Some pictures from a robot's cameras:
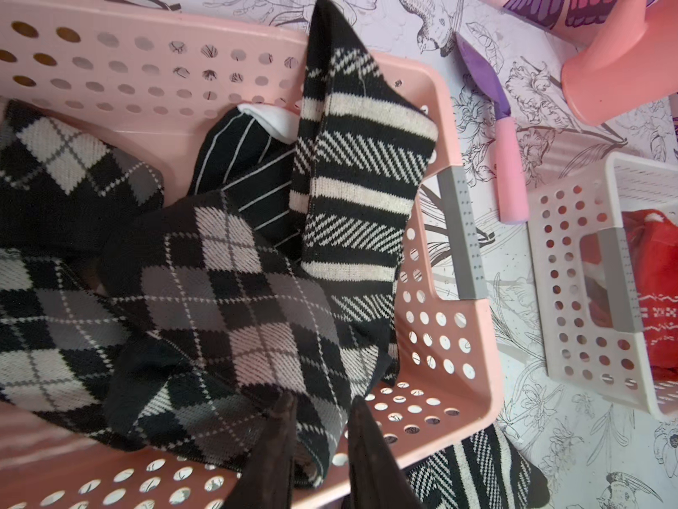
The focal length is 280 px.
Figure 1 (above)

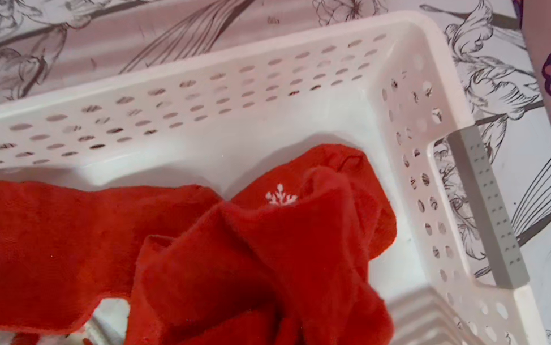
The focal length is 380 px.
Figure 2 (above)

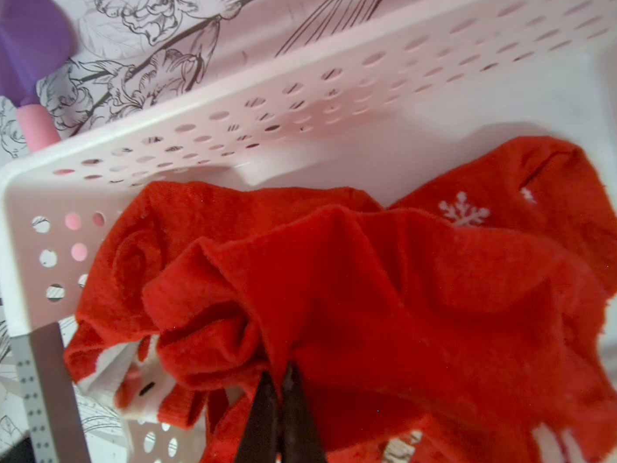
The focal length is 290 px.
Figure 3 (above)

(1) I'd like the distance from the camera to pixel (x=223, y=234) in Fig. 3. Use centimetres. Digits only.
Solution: 15.6
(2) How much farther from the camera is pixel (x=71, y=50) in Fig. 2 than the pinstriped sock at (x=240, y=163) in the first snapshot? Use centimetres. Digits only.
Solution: 7.0
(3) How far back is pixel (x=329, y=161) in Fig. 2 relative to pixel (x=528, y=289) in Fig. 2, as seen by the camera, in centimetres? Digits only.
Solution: 7.5
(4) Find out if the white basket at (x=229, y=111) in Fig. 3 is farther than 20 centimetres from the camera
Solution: No
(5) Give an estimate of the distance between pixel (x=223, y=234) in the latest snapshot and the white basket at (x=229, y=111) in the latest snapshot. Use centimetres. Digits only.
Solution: 6.5
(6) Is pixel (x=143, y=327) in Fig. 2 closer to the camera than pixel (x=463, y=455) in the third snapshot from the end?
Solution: Yes
